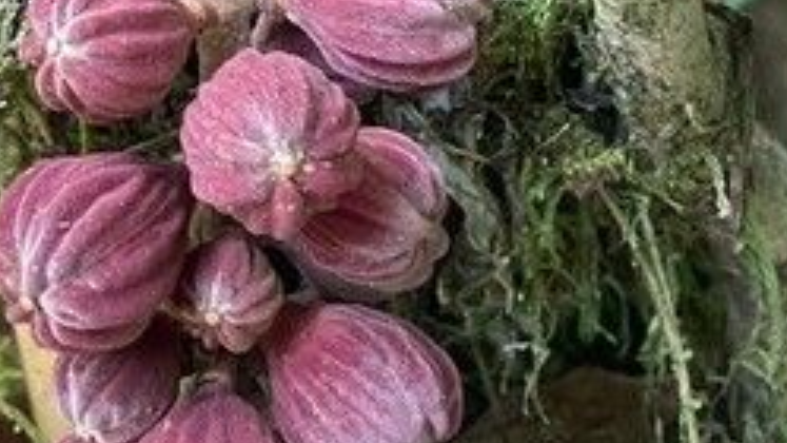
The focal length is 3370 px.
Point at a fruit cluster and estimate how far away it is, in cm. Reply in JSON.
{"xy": [251, 210], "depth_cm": 43.2}
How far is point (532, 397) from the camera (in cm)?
53.1
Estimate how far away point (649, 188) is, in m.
0.521
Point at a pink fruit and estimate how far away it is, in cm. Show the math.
Position in the image: (86, 248)
Edge pixels: (1, 299), (184, 191)
Size in the image = √((184 − 1)² + (299 − 191)²) = 212 px
Real size ≈ 2.8 cm
Depth = focal length × real size ÷ size in the image = 3370 × 2.8 ÷ 212 = 44.5 cm
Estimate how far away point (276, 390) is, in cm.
45.8
